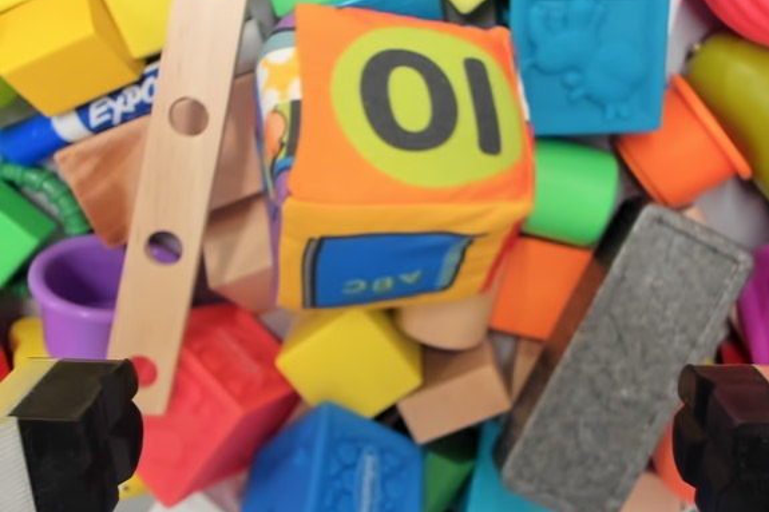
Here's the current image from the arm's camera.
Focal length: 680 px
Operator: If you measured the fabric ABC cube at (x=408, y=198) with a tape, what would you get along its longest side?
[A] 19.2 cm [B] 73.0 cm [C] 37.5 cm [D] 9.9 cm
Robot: [D] 9.9 cm
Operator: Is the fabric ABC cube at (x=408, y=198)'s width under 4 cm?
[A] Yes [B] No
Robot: [B] No
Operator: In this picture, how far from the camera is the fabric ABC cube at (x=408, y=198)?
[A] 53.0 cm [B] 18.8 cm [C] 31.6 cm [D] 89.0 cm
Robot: [B] 18.8 cm
